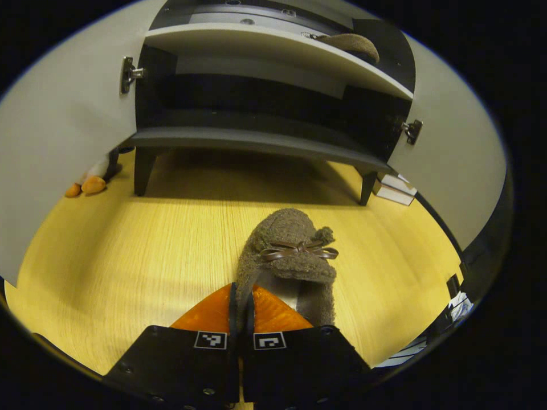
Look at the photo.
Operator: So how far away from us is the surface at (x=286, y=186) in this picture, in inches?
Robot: ~14.9 in
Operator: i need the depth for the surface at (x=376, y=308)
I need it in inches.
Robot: ~7.7 in
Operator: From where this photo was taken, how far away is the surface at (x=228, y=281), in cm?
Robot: ~19.3 cm
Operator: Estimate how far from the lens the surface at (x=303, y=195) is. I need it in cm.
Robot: ~36.7 cm
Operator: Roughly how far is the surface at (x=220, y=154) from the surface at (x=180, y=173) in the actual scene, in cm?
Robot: ~13.0 cm
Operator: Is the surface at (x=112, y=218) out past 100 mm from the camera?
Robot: Yes
